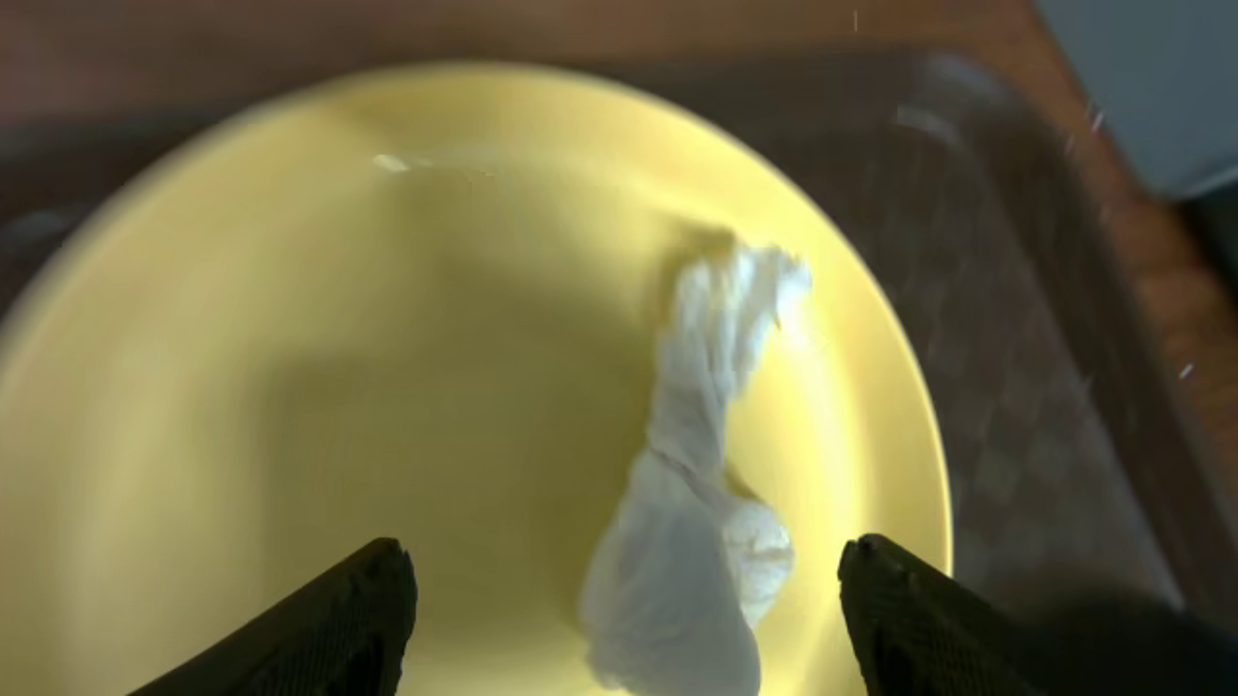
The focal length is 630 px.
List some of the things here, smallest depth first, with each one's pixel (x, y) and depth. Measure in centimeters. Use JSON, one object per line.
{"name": "white crumpled tissue", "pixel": [681, 577], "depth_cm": 13.2}
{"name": "yellow plate", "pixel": [420, 308], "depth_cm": 14.7}
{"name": "dark brown tray", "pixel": [1072, 457], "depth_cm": 17.4}

